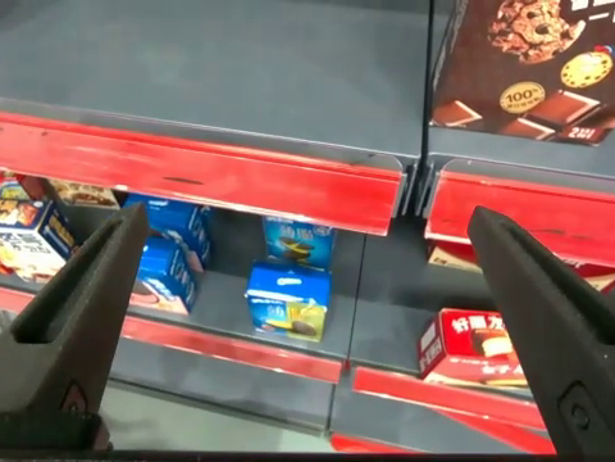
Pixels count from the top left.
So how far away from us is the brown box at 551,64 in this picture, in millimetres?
~216 millimetres.
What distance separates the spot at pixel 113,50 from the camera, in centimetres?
~28.6 centimetres.
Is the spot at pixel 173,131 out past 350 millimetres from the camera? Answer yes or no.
No.
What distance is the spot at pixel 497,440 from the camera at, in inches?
~32.5 inches.
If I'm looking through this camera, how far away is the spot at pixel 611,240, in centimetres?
~26.2 centimetres.
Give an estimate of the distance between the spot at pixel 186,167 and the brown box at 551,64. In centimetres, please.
~20.8 centimetres.
